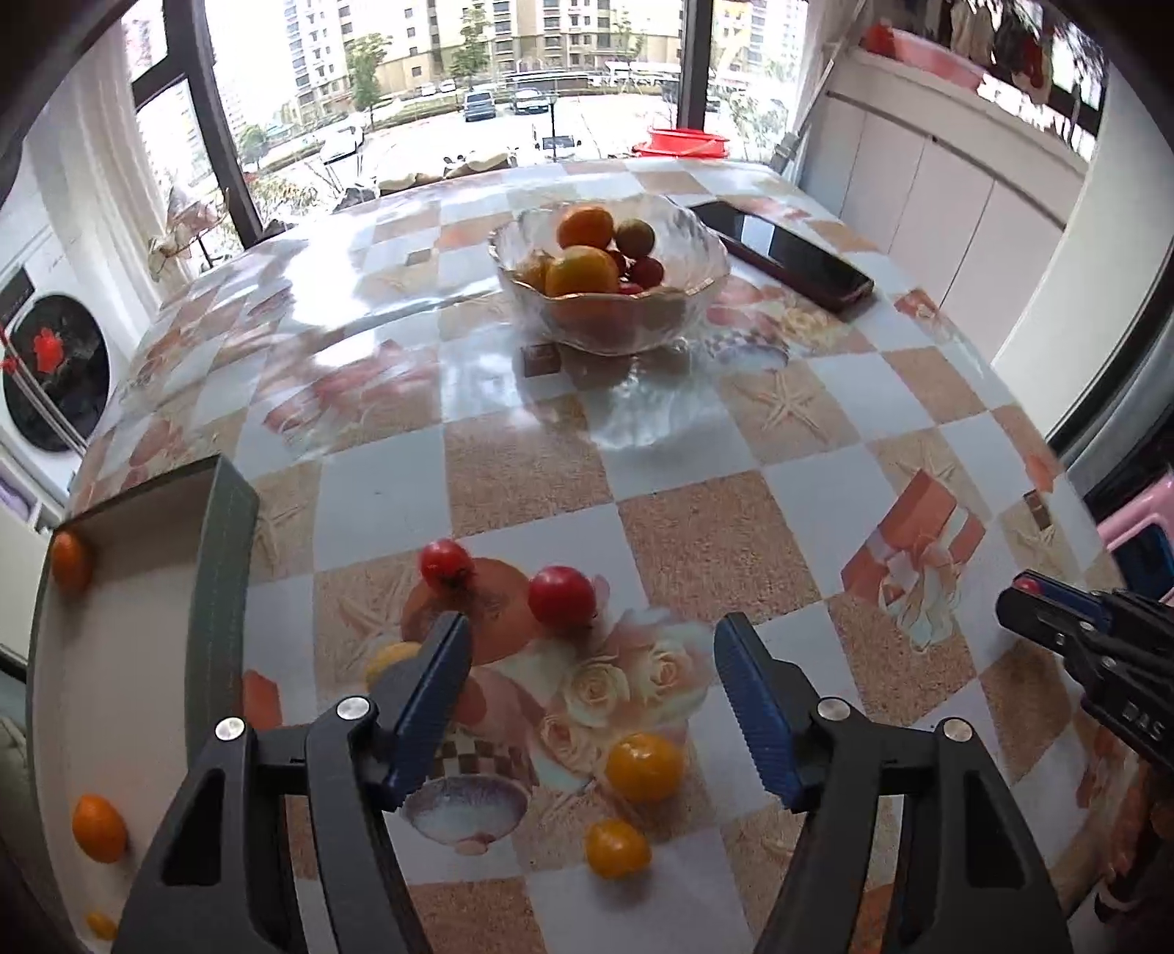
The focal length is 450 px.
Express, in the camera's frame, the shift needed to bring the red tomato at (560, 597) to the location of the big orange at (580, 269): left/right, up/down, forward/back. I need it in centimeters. right by 0.5, up by 13.5, forward by 4.7
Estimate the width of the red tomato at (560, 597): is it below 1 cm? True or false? false
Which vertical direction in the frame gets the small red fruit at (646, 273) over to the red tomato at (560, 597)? down
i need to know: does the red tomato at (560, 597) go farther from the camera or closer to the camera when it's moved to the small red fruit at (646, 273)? farther
